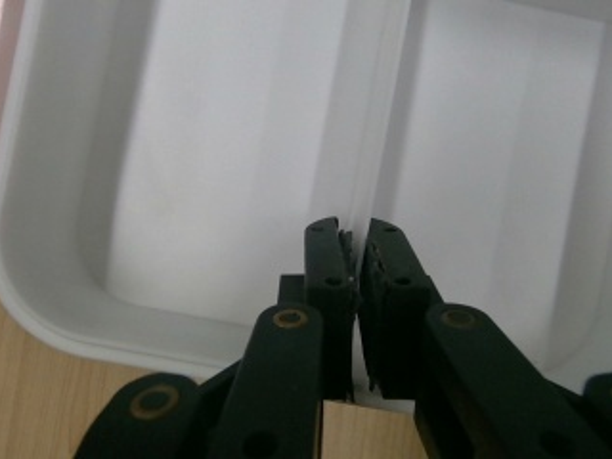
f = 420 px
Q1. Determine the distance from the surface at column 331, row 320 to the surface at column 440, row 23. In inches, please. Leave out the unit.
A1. 6.5

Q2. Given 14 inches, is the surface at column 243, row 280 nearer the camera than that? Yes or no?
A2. yes

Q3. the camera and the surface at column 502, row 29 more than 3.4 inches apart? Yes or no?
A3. yes

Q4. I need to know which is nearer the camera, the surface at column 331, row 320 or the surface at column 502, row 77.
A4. surface at column 331, row 320

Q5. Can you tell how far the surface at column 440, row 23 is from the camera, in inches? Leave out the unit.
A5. 7.4

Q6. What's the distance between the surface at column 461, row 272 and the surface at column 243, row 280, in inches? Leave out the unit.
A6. 3.9

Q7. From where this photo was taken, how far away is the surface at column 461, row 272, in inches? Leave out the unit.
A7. 7.4

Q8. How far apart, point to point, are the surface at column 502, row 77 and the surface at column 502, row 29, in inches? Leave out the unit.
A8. 0.9

